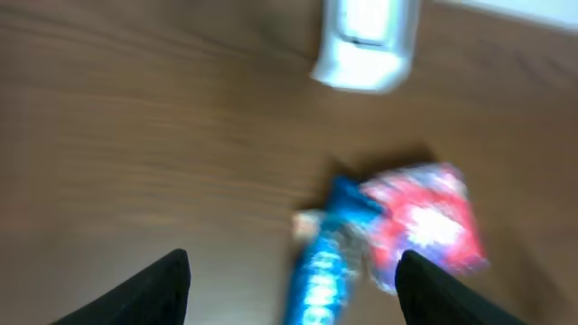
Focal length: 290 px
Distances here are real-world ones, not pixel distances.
pixel x=460, y=54–pixel x=63, y=287 distance:
58.4 cm
distance from camera to pixel x=63, y=287:
28.0 cm
range to pixel x=524, y=128:
46.6 cm
pixel x=59, y=28 camera distance:
30.4 cm
distance between pixel x=415, y=110 and pixel x=553, y=307:
36.5 cm
measured distance pixel x=59, y=28 to pixel x=524, y=128:
64.5 cm
pixel x=460, y=54 distance from lens:
44.8 cm
